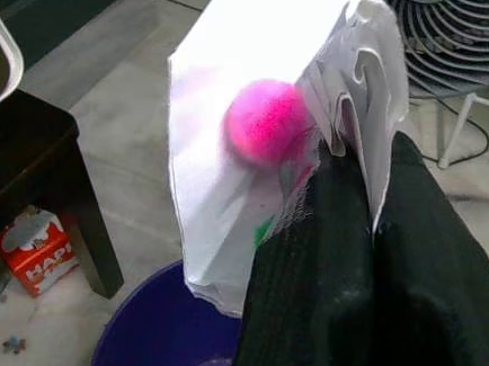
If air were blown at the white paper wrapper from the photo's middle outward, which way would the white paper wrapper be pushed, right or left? right
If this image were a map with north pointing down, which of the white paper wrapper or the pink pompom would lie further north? the pink pompom
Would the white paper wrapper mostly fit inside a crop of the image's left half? no
